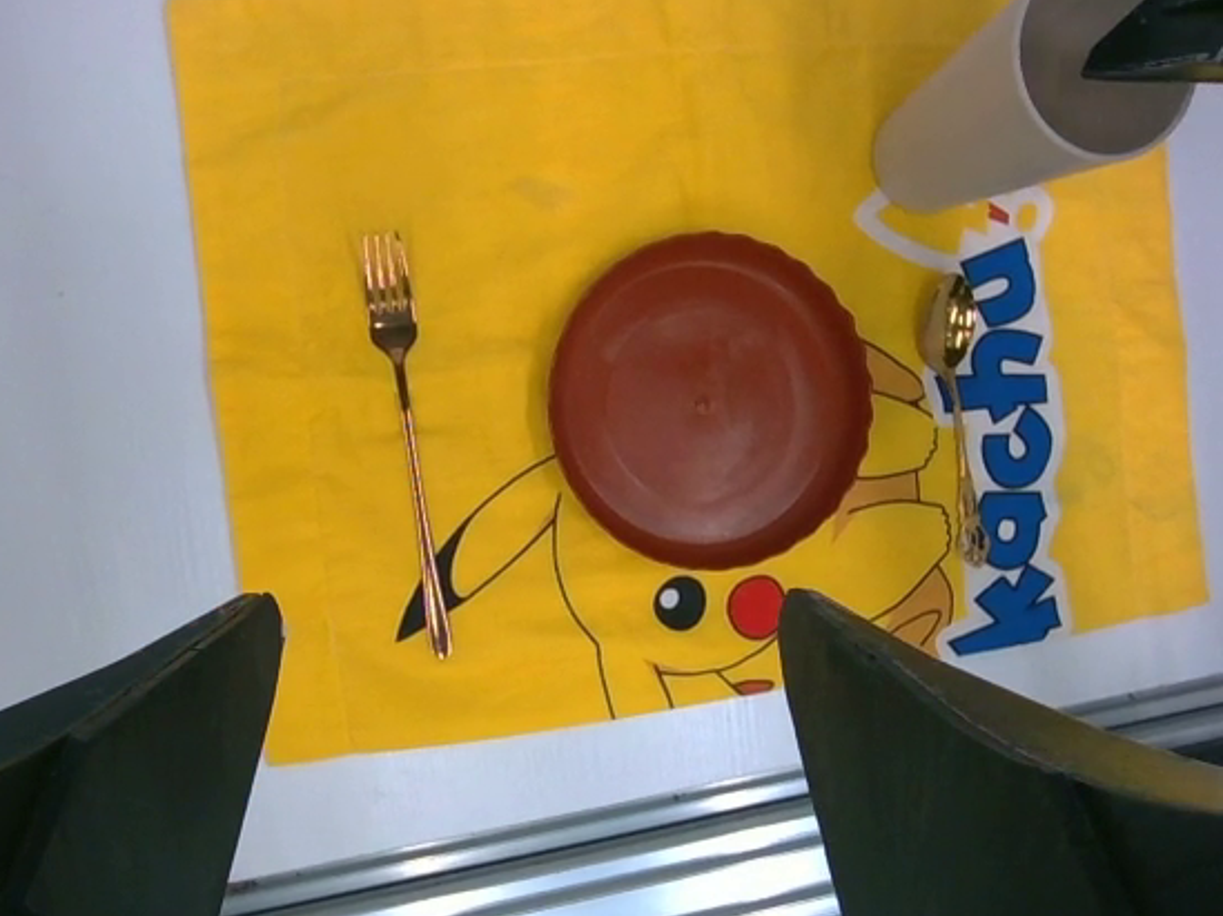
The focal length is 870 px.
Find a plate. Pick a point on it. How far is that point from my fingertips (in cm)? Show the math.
Where the fingertips would meet: at (527, 613), depth ≈ 14.9 cm
Plate: at (711, 382), depth ≈ 46.5 cm
Ahead = object depth - fingertip depth = 46.5 - 14.9 = 31.6 cm
Right of the fingertips ≈ 10.1 cm
Down from the fingertips ≈ -8.2 cm
Total distance = √(ahead² + right² + down²) = √(31.6² + 10.1² + (-8.2)²) = 34.2 cm
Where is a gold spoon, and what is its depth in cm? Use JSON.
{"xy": [947, 326], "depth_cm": 47.2}
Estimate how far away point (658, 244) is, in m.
0.444
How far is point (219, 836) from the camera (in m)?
0.122
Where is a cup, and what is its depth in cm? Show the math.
Position in the image: (1008, 119)
Edge pixels: (1002, 13), (1049, 180)
Span in pixels = √((1049 - 1002)² + (180 - 13)²) = 173 px
True span ≈ 7.4 cm
Depth = focal length · true span / span in pixels = 870 · 7.4 / 173 = 37.2 cm
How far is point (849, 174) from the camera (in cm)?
47.5
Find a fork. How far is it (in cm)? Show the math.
Position in the image: (384, 252)
Edge pixels: (381, 234), (434, 654)
Span in pixels = √((434 - 381)² + (654 - 234)²) = 423 px
True span ≈ 21.5 cm
Depth = focal length · true span / span in pixels = 870 · 21.5 / 423 = 44.2 cm
